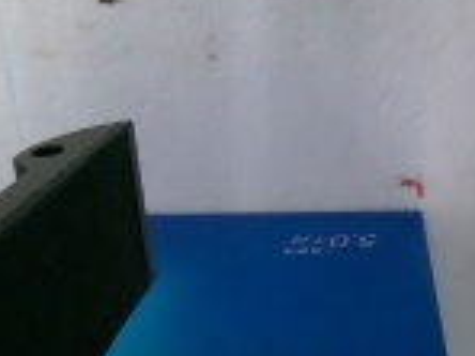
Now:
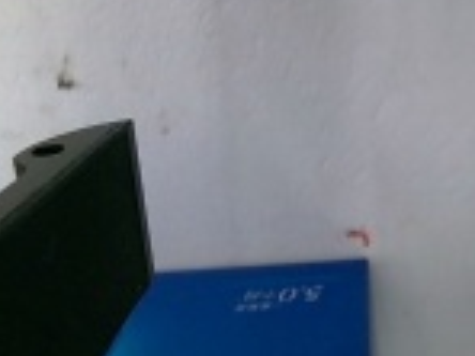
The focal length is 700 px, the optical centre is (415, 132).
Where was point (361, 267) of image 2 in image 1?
[414, 220]
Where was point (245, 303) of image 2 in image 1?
[293, 246]
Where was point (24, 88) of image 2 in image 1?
[61, 1]
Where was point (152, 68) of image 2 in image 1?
out of view
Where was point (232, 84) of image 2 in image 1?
[289, 9]
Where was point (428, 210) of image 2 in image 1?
out of view
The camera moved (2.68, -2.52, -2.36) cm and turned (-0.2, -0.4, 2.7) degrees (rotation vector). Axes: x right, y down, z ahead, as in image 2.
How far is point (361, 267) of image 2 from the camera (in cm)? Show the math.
In image 1: (414, 220)
Lens distortion: small
Corrected for the turn = (414, 220) rotated by (0.2, 0.4, -2.7) degrees = (423, 217)
Shift in x = 423 - 361 = 62 px
Pixels from centre = 423 - 415 = 8 px
Depth = (focal length · move right - pixels from centre · move ahead) / shift = (700 · 2.68 - 8 · (-2.36)) / 62 = (1876 - (-18.88)) / 62 = 1894.88 / 62 = 30.6 cm
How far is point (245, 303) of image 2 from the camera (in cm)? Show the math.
In image 1: (293, 246)
Lens distortion: small
Corrected for the turn = (293, 246) rotated by (0.2, 0.4, -2.7) degrees = (304, 249)
Shift in x = 304 - 245 = 59 px
Pixels from centre = 304 - 415 = -111 px
Depth = (focal length · move right - pixels from centre · move ahead) / shift = (700 · 2.68 - (-111) · (-2.36)) / 59 = (1876 - 261.96) / 59 = 1614.04 / 59 = 27.4 cm
